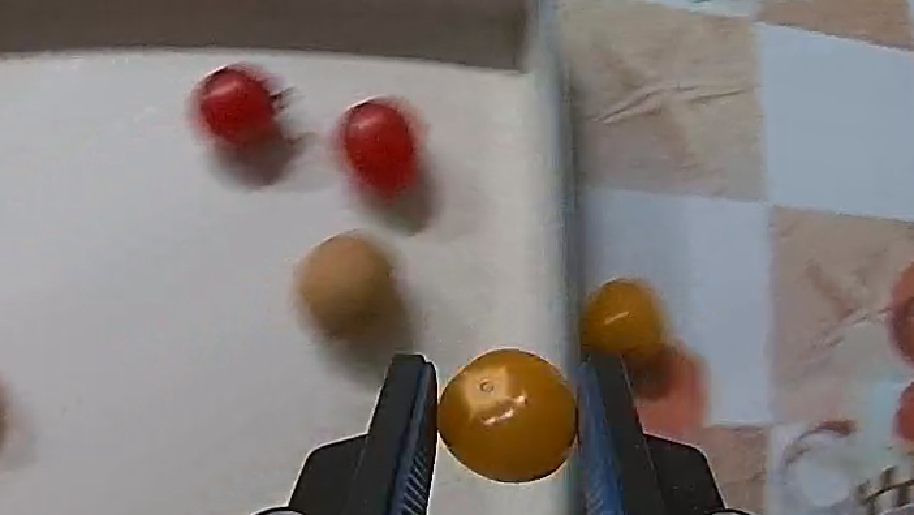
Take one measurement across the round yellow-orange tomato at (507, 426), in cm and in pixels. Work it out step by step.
Actual size ≈ 2.1 cm
Edge pixels: (507, 348), (507, 483)
Apparent size = 483 - 348 = 135 px
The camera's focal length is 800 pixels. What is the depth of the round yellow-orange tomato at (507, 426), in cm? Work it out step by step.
Distance = focal length × actual size / apparent size = 800 × 2.1 / 135 = 12.4 cm
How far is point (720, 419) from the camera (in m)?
0.202
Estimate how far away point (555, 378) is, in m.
0.121
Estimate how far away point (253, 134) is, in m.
0.200
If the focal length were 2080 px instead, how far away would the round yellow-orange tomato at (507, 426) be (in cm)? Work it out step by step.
Distance = focal length × actual size / apparent size = 2080 × 2.1 / 135 = 32.4 cm
